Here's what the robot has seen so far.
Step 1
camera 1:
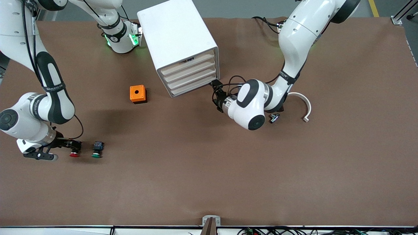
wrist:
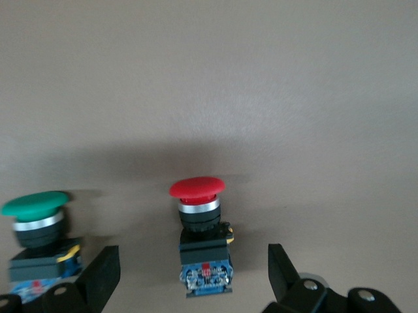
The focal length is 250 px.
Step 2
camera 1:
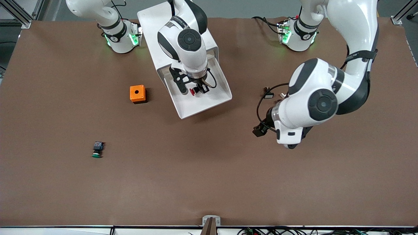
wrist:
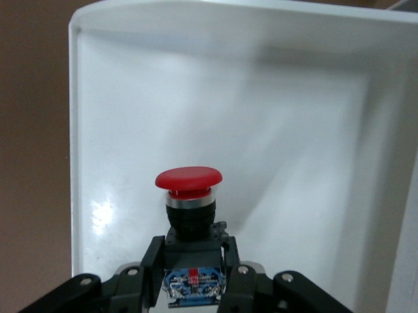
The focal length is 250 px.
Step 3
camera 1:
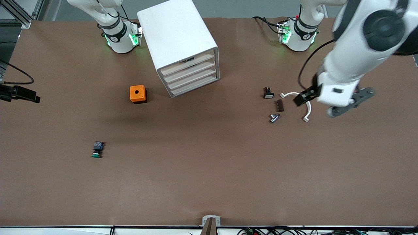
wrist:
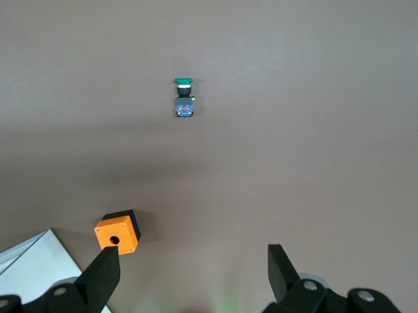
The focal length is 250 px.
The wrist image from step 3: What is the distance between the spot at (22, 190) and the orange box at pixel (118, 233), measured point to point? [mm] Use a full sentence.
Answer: The 3D distance between the spot at (22, 190) and the orange box at pixel (118, 233) comes to 259 mm.
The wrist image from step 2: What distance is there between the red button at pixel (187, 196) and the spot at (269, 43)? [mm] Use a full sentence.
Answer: As the crow flies, the red button at pixel (187, 196) to the spot at (269, 43) is 165 mm.
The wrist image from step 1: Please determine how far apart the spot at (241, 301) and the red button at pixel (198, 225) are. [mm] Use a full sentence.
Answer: The distance from the spot at (241, 301) to the red button at pixel (198, 225) is 86 mm.
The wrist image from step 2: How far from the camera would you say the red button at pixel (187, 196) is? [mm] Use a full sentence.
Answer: The distance between the lens and the red button at pixel (187, 196) is 144 mm.
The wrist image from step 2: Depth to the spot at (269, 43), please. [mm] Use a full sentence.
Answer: The z-distance from the camera to the spot at (269, 43) is 229 mm.
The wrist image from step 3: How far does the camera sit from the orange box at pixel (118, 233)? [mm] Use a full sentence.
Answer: The depth of the orange box at pixel (118, 233) is 560 mm.
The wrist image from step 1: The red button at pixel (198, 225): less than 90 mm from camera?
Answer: no
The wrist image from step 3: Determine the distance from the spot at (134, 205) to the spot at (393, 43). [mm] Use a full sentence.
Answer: Measured point to point, the spot at (134, 205) and the spot at (393, 43) are 668 mm apart.
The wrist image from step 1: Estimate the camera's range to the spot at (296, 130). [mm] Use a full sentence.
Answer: Looking through the camera, the spot at (296, 130) is about 196 mm away.
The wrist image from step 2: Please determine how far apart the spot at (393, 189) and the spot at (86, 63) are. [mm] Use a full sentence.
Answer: Measured point to point, the spot at (393, 189) and the spot at (86, 63) are 315 mm apart.
